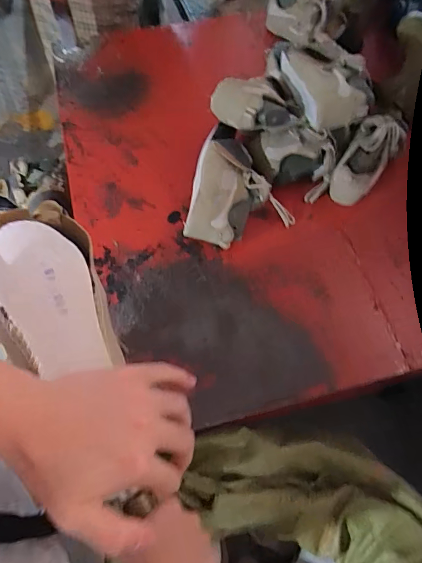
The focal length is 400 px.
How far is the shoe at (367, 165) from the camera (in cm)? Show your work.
Opposite edges: (393, 116), (341, 205)
True size across the view ≈ 20.2 cm
Size in the image = √((393 − 341)² + (205 − 116)²) = 103 px
Depth = focal length × true size / size in the image = 400 × 20.2 / 103 = 78.4 cm
